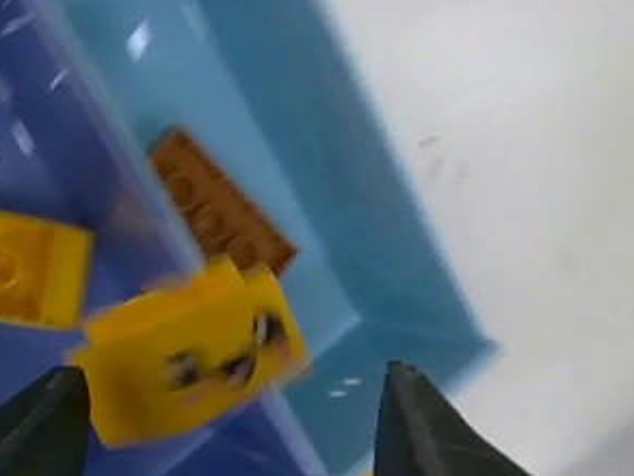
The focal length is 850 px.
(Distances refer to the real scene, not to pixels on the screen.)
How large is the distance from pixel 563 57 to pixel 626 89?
42 mm

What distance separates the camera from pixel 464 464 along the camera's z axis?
96mm

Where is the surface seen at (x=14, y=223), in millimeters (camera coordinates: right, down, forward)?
(-90, -4, 246)

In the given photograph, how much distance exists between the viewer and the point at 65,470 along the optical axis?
0.122m

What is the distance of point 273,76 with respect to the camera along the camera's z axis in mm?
287

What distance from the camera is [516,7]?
1.252 feet

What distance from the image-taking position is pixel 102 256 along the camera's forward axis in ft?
0.926

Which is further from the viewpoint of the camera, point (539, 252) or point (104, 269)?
point (539, 252)

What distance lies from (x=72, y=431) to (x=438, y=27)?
274 millimetres

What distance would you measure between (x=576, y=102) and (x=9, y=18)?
26.7cm

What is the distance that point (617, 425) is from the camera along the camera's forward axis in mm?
420

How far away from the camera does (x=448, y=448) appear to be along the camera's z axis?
0.331ft

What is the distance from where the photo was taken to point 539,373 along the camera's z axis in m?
0.393

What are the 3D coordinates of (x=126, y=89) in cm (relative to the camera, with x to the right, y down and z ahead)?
(-6.5, -5.0, 28.7)

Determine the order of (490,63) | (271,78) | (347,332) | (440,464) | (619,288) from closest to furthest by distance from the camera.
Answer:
(440,464) → (271,78) → (347,332) → (490,63) → (619,288)

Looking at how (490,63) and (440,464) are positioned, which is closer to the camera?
(440,464)

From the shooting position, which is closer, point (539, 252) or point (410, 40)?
point (410, 40)

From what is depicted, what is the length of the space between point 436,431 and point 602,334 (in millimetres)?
328

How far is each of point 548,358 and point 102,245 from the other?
21.7cm

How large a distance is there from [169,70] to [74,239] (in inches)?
2.88

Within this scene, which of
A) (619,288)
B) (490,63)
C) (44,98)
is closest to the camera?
(44,98)

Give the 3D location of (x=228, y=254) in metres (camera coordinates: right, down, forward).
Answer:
(-0.031, 0.006, 0.293)

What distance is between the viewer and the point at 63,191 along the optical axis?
27.4cm
